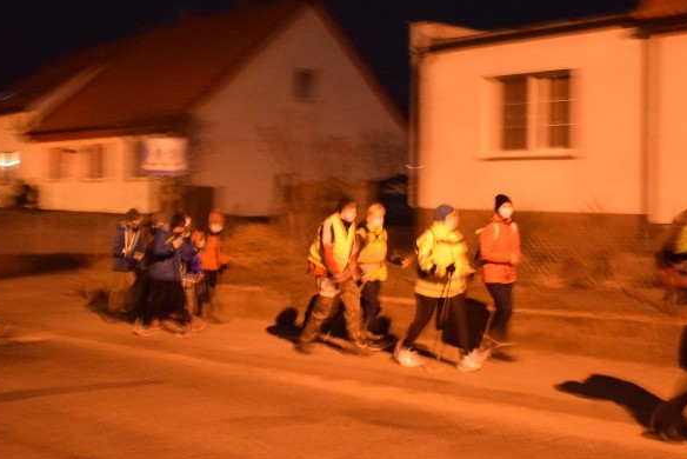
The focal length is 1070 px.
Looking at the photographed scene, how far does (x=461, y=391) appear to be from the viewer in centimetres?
1013

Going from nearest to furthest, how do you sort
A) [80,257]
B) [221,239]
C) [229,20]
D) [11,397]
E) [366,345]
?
1. [11,397]
2. [366,345]
3. [221,239]
4. [80,257]
5. [229,20]

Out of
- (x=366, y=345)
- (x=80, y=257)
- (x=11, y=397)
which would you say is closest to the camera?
(x=11, y=397)

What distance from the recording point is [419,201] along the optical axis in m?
18.4

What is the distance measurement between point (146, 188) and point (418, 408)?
19204 mm

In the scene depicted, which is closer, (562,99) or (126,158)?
(562,99)

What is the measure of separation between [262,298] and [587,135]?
17.6ft

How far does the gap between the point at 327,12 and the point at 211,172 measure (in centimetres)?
623

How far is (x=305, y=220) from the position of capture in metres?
18.3

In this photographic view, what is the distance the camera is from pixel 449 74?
17690 mm

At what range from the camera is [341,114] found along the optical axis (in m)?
31.1

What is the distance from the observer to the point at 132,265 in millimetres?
15135

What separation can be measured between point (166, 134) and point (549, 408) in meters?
19.2

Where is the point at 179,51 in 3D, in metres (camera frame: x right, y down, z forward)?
(-4.93, -5.36, 32.16)

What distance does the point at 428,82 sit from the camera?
708 inches

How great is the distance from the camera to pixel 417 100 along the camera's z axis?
18.3 meters

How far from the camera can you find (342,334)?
13.7 m

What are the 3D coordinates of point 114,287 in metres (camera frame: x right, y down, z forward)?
(-3.60, 0.91, 17.06)

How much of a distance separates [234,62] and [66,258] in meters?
6.86

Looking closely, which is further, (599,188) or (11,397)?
(599,188)

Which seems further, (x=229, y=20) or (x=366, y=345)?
(x=229, y=20)

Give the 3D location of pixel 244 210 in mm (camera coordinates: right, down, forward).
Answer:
(-2619, -516, 28318)

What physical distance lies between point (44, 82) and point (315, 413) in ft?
100
